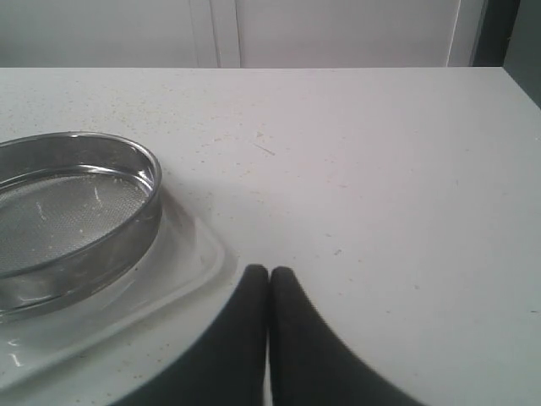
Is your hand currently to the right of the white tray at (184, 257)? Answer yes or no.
yes

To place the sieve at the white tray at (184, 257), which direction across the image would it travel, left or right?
right

